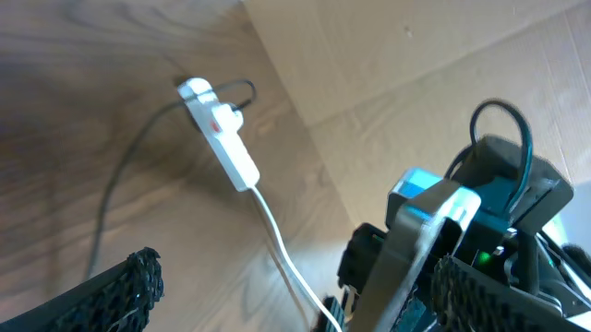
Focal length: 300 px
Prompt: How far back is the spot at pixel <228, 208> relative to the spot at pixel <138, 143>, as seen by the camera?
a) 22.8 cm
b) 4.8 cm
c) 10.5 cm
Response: c

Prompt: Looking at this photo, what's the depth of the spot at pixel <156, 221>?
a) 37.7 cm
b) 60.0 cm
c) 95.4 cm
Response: a

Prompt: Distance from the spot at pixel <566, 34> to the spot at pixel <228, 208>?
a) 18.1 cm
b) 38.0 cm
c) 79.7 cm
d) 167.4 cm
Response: c

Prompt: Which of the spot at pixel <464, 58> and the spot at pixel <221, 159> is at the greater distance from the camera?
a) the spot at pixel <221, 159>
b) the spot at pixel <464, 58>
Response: b

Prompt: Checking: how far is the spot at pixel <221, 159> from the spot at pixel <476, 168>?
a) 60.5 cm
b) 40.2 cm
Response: b

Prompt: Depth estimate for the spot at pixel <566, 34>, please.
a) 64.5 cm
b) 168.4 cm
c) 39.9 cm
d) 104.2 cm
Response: a

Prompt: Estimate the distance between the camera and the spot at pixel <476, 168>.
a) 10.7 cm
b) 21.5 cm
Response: b

